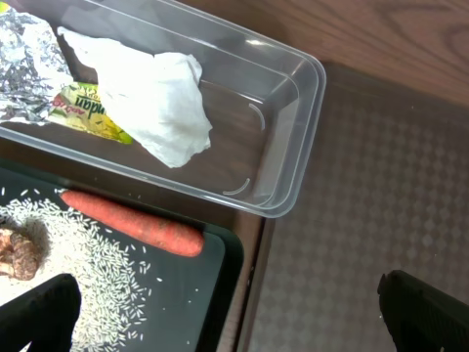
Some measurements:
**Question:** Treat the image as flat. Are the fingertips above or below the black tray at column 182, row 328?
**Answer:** Above.

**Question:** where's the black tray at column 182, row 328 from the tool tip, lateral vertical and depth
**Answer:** 0.046 m to the left, 0.190 m down, 0.136 m forward.

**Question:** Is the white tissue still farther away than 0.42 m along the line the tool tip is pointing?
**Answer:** No.

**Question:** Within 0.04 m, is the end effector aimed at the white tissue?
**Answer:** No.

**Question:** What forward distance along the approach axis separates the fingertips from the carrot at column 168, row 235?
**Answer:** 0.161 m.

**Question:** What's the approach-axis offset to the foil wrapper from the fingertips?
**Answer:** 0.220 m.

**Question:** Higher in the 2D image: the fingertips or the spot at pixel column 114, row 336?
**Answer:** The fingertips.

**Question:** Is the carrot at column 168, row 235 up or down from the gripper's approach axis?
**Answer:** Down.

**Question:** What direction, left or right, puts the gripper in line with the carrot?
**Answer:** Left.

